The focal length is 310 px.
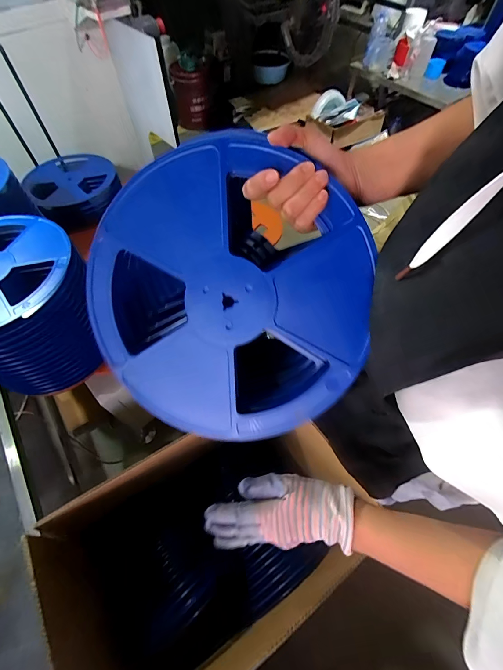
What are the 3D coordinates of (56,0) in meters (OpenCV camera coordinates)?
(-0.625, -1.068, 0.979)

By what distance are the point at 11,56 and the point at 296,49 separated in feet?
6.314

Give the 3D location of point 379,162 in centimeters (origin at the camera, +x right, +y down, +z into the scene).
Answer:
(13.7, -18.4, 32.8)

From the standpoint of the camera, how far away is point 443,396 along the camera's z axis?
0.690ft

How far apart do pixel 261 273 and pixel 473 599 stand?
345mm

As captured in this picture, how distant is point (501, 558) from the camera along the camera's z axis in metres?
0.252

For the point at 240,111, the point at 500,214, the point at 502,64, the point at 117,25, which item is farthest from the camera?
the point at 240,111

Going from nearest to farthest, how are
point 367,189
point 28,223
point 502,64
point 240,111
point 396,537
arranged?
point 502,64 → point 396,537 → point 367,189 → point 28,223 → point 240,111

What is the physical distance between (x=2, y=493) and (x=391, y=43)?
299.6 centimetres

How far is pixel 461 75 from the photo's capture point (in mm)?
1821

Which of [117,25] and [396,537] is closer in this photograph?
[396,537]

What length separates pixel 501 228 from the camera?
0.186 m

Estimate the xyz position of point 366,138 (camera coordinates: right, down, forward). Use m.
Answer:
(0.764, -1.309, 2.048)

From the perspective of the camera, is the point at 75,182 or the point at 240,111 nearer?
the point at 75,182

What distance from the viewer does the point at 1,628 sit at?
0.586 meters

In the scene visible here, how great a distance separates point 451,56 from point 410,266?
2517 millimetres

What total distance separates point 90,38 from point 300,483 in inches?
58.16

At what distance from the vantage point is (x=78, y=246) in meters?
1.099

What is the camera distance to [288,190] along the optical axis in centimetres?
30.6

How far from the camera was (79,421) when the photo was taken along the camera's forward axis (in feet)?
3.870

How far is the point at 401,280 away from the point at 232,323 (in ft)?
0.568

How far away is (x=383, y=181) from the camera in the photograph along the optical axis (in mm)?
334

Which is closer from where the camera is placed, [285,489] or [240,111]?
[285,489]
